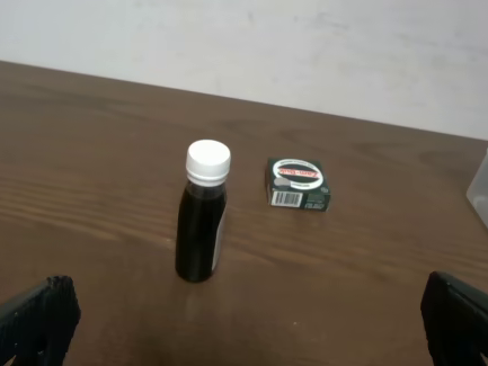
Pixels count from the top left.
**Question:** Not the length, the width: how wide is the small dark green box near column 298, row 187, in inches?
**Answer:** 2.7 inches.

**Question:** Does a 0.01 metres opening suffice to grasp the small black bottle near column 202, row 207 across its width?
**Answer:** No.

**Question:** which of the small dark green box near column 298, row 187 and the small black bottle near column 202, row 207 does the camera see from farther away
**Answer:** The small dark green box.

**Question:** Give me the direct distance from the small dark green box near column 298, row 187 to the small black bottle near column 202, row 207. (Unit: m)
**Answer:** 0.149 metres.

